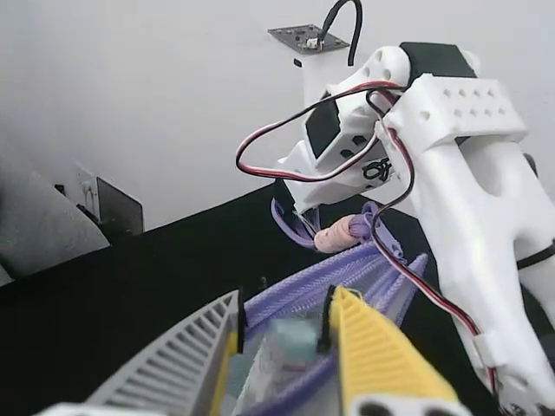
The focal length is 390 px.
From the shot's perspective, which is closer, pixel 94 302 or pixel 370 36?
pixel 94 302

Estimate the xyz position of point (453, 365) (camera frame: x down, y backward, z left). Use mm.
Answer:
(150, -368, -172)

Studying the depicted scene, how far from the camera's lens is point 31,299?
38.3cm

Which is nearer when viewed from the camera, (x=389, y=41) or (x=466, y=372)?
(x=466, y=372)

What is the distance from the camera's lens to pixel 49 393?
30.9 cm

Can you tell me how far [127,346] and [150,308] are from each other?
4.4 cm

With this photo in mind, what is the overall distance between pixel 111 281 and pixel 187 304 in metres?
0.086

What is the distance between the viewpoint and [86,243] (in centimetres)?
53.3

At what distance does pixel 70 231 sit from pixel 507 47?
0.571 meters

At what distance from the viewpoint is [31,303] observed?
378mm

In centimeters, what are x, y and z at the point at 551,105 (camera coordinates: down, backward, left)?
(-10.9, -43.5, -31.2)

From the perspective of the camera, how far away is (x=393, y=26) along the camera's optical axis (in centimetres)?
52.3

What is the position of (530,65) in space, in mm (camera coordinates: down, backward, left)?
(-153, -435, -289)

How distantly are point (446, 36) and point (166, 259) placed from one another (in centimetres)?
42.7

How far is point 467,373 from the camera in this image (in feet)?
1.184

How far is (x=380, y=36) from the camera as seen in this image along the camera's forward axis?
540mm

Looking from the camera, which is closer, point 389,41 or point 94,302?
point 94,302

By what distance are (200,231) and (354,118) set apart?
296 millimetres

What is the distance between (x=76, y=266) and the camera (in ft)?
1.382

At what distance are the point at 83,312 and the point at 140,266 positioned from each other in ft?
0.241

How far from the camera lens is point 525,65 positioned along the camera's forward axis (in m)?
0.438
